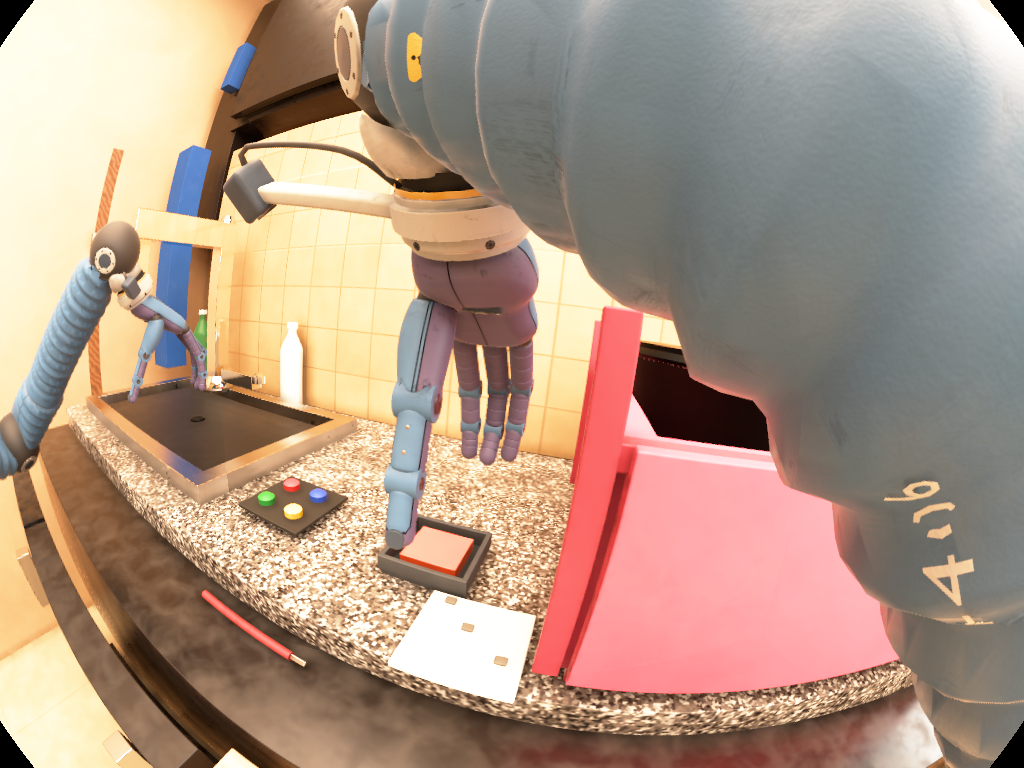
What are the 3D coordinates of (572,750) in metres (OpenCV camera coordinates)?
(0.056, 0.341, 0.219)

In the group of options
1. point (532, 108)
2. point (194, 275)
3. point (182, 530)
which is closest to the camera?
point (532, 108)

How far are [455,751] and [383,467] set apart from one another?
1.801 ft

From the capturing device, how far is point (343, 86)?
0.094 metres

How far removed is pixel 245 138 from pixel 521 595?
1810mm

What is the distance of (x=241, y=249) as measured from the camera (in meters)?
1.000

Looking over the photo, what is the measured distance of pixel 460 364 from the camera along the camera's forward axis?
0.260 meters

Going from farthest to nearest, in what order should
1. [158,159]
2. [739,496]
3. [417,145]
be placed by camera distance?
[158,159]
[739,496]
[417,145]

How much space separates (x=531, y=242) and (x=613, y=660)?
79.4 cm

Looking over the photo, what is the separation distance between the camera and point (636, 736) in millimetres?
230

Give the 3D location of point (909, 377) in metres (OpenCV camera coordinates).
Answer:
(0.029, 0.000, 0.016)

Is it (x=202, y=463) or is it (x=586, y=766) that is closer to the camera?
(x=586, y=766)

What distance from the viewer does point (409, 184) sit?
12.4 cm

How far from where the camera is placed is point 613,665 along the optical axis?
232 millimetres

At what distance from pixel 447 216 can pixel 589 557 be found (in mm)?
222

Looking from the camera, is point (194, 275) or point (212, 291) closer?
point (212, 291)

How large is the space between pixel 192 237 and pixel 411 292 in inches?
27.31

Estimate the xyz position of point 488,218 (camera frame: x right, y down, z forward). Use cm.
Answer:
(-0.8, -5.9, 12.4)

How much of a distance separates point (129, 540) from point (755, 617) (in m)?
0.800

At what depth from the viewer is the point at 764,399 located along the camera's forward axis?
0.039 meters

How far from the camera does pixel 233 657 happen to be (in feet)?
0.782

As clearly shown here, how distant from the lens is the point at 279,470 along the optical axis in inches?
23.25

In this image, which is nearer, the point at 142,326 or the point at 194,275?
the point at 142,326
